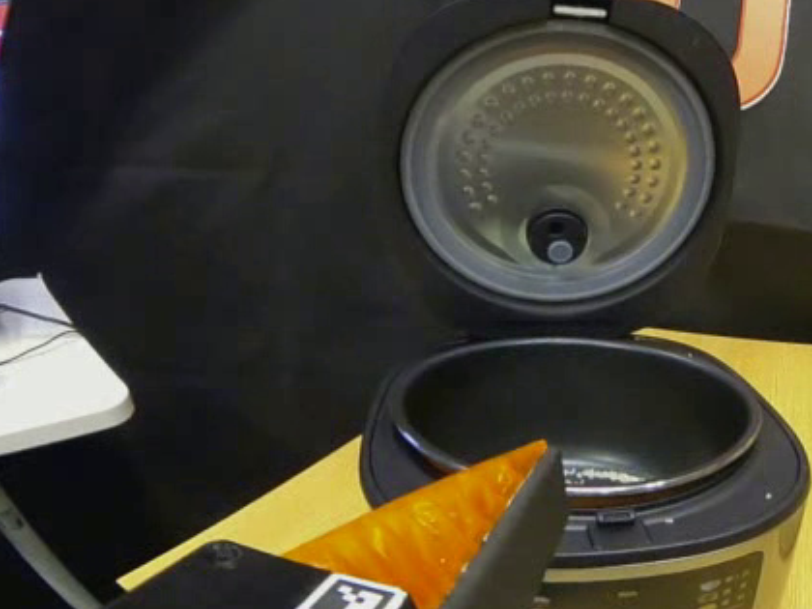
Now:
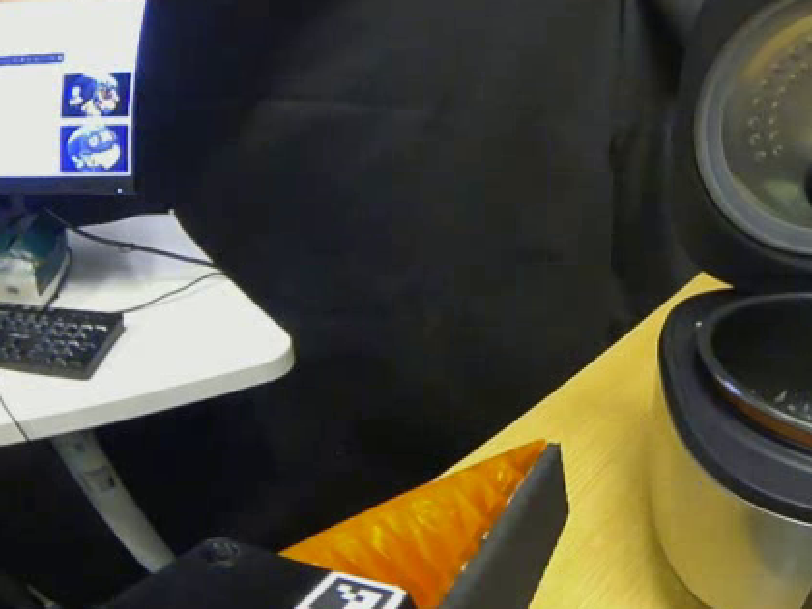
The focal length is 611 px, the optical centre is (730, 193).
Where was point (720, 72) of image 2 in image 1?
[419, 126]
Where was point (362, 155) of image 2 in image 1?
[203, 217]
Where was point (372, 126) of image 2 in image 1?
[210, 188]
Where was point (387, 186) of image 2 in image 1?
[228, 247]
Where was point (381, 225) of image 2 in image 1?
[226, 285]
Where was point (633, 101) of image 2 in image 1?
hidden
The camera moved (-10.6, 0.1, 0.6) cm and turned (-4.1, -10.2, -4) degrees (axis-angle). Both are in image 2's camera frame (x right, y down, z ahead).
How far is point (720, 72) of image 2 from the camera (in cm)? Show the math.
In image 1: (419, 126)
Lens distortion: too large to triangulate
Estimated depth ≈ 31.8 cm
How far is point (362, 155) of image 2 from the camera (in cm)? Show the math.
In image 1: (203, 217)
Lens distortion: too large to triangulate
Estimated depth ≈ 72.4 cm
